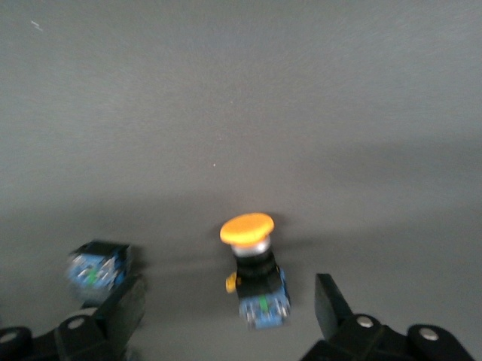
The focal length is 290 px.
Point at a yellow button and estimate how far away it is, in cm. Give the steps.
Location: (246, 229)
Edges: (222, 240), (272, 219)
Size in the image = sqrt((272 - 222)^2 + (240 - 219)^2) = 54 px
Actual size ≈ 3.8 cm
Distance = focal length * actual size / size in the image = 290 * 3.8 / 54 = 20.4 cm
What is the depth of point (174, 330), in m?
0.248
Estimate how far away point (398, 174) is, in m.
0.210
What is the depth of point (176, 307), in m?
0.244
